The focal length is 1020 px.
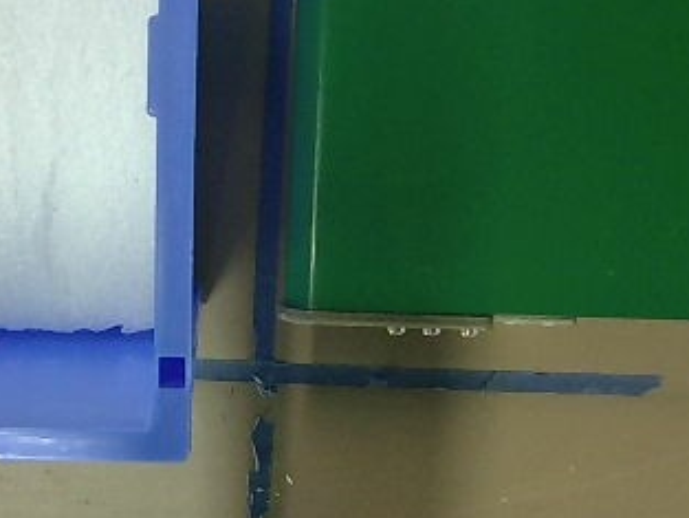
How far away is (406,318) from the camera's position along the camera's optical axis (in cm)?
39.1

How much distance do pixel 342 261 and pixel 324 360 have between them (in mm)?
92

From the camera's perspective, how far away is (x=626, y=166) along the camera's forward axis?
39.6 cm

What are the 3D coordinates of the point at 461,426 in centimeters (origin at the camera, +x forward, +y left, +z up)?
(47.8, -5.4, -7.8)

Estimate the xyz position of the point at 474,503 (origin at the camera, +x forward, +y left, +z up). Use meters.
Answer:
(0.484, -0.060, -0.115)

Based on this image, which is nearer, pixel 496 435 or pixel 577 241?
pixel 577 241

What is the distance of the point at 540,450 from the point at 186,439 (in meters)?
0.22

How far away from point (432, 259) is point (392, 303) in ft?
0.07

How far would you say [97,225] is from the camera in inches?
16.31

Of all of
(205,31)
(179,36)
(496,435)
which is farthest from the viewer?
(496,435)

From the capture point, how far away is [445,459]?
1.572 feet

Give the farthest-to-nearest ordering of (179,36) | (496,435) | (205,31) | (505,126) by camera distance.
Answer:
(496,435), (205,31), (505,126), (179,36)

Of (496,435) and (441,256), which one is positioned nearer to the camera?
(441,256)

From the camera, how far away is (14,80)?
15.86 inches

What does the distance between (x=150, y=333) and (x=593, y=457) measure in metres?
0.22

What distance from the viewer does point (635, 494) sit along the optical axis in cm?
49.3

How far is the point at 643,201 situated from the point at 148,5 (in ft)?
0.68

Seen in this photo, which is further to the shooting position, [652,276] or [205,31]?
[205,31]

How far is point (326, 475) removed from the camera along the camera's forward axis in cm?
47.3

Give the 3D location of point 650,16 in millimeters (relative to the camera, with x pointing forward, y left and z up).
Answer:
(390, -113, 90)

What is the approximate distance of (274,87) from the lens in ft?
1.47

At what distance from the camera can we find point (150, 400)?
13.70 inches

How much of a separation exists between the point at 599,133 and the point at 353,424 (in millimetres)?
173
